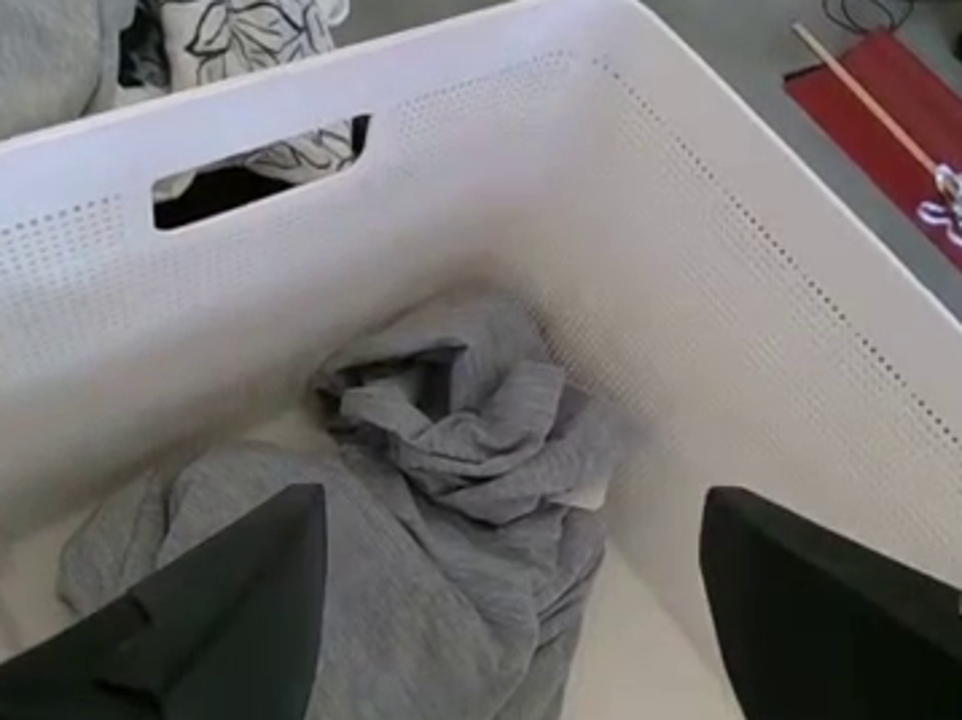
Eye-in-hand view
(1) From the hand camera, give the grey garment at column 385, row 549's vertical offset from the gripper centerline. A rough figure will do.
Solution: 5 in down.
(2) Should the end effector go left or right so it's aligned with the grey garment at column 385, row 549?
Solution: Left.
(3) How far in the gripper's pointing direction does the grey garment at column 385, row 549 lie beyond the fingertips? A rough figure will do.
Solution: ~8 in.
